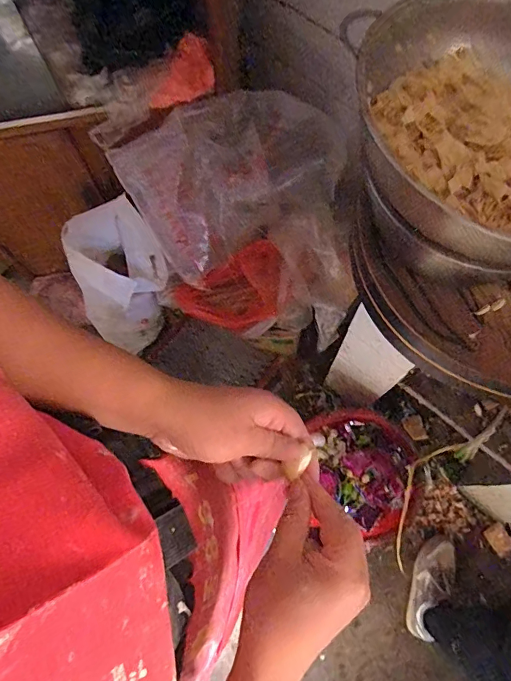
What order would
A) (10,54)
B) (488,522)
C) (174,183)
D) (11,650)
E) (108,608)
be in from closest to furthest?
(11,650)
(108,608)
(10,54)
(174,183)
(488,522)

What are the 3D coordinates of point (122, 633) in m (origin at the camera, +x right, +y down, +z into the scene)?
(-0.060, 0.134, 0.191)

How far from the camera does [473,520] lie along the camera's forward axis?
4.258 ft

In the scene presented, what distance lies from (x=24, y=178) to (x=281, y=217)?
640mm

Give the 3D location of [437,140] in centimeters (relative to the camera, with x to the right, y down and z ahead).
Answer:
(17.5, -18.8, 41.9)

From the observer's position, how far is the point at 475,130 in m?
0.402

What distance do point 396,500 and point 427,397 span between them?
271 mm

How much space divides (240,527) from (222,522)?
52 mm

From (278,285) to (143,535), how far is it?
99.1cm

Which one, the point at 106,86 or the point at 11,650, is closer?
the point at 11,650

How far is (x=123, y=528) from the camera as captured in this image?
0.695ft

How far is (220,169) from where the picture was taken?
3.686 ft

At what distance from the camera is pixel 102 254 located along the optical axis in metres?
1.215

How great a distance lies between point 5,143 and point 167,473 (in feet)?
3.399

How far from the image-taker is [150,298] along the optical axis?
46.85 inches

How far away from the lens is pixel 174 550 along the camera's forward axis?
279 mm

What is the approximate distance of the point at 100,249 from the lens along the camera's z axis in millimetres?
1205

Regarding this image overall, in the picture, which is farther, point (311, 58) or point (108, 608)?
point (311, 58)

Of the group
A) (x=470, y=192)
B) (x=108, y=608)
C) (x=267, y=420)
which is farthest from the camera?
(x=470, y=192)

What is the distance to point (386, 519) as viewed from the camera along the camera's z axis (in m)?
1.043

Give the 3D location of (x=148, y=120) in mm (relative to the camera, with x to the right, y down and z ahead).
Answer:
(-242, -497, 1032)

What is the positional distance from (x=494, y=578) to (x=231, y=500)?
127.4cm
